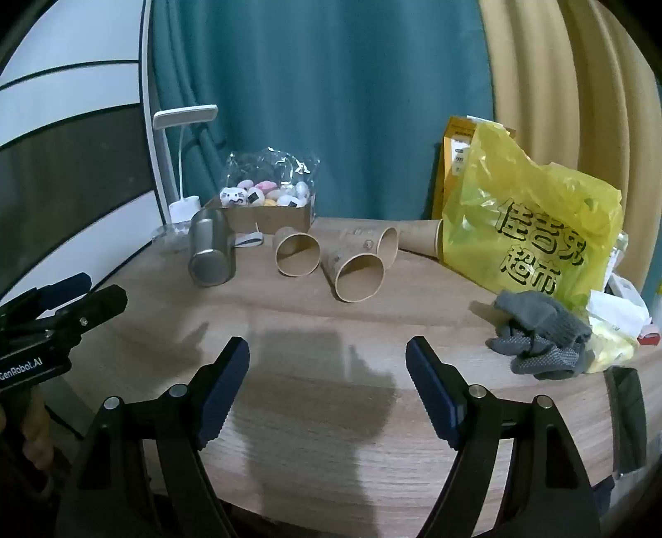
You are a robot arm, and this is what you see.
Is the surface at (315, 171) set back farther from the camera than the surface at (437, 234)? Yes or no?
=> Yes.
Is the yellow plastic bag seen at (530, 236) set back farther from the camera than the surface at (387, 486)? Yes or no?
=> Yes.
Is the surface at (275, 133) set back farther from the camera than the grey steel tumbler seen at (211, 252)? Yes or no?
=> Yes.
